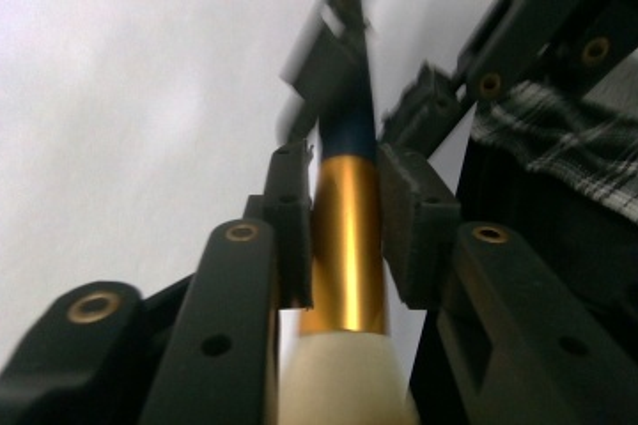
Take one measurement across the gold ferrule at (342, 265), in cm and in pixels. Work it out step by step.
True size ~ 4.3 cm
Edge pixels: (342, 156), (342, 330)
Size in pixels = 330 - 156 = 174 px
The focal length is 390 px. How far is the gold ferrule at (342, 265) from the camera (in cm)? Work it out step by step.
Distance = focal length * true size / size in pixels = 390 * 4.3 / 174 = 9.6 cm
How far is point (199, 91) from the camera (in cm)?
18.8
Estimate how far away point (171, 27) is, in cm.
19.5
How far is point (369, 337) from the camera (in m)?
0.089
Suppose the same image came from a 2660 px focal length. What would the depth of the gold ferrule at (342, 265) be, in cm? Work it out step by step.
Distance = focal length * true size / size in pixels = 2660 * 4.3 / 174 = 65.7 cm
